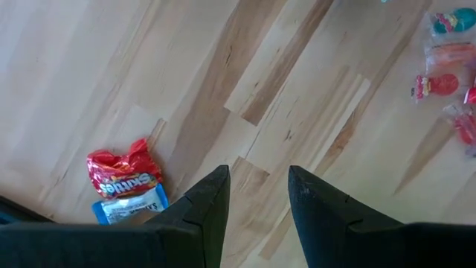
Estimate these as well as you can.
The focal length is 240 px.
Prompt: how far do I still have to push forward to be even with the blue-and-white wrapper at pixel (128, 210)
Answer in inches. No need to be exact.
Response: approx. 5 inches

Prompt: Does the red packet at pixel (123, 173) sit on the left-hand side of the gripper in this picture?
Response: yes

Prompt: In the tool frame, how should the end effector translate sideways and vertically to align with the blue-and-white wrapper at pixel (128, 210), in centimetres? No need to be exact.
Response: left 13 centimetres, down 11 centimetres

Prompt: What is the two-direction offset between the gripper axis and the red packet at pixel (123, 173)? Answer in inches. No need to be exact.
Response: left 5 inches, down 3 inches

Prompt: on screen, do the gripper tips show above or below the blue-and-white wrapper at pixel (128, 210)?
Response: above

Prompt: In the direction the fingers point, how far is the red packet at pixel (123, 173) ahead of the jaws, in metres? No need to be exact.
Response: approx. 0.13 metres

